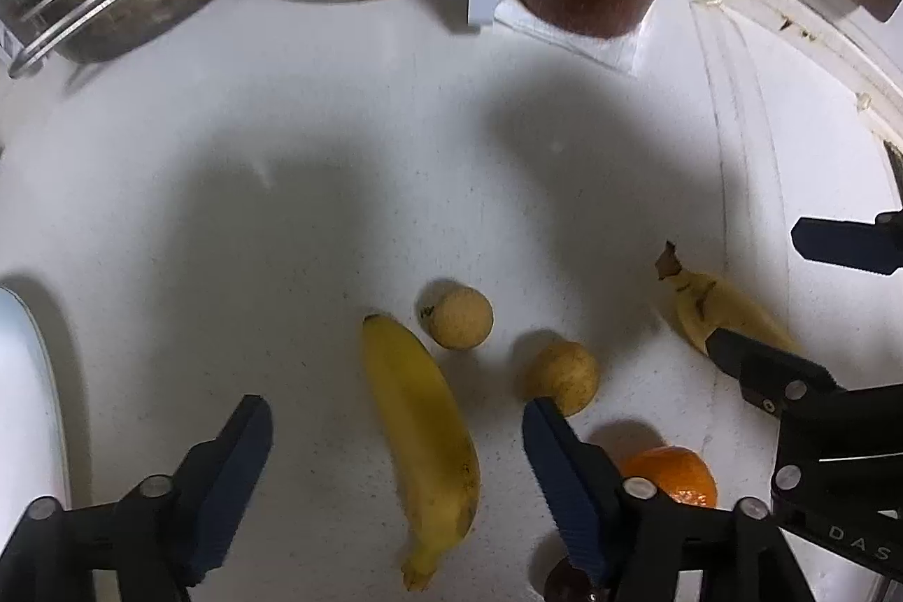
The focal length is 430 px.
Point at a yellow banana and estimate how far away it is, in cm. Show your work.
Location: (429, 439)
Edge pixels: (392, 453), (471, 439)
Size in pixels = √((471 − 392)² + (453 − 439)²) = 80 px
True size ≈ 2.6 cm
Distance from the camera = focal length × true size ÷ size in pixels = 430 × 2.6 ÷ 80 = 14.0 cm
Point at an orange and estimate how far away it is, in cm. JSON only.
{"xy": [678, 470], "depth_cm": 11.3}
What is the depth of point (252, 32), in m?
0.227
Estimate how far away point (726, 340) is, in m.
0.111
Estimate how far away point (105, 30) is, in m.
0.208
